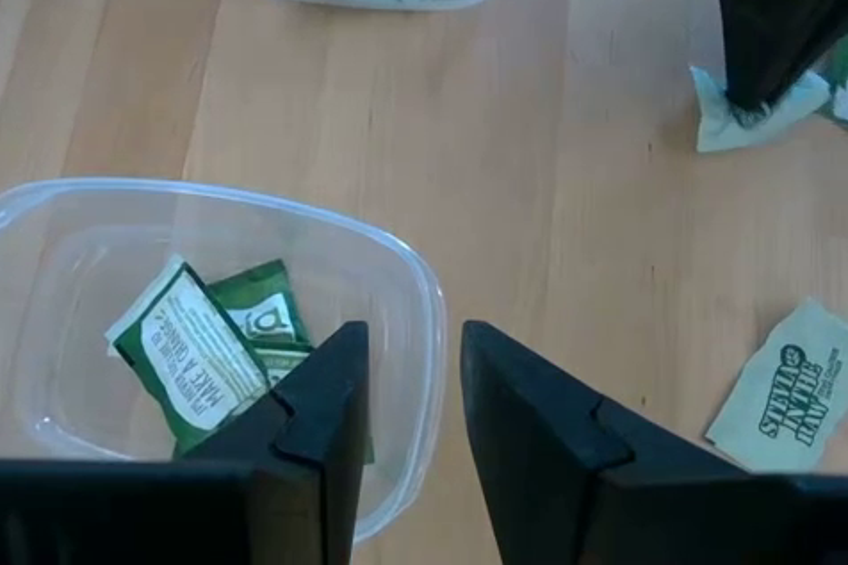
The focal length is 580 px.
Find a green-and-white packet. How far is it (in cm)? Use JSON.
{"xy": [807, 371], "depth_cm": 19.6}
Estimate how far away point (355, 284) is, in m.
0.209
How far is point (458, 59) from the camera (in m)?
0.227
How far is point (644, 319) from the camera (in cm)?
20.3
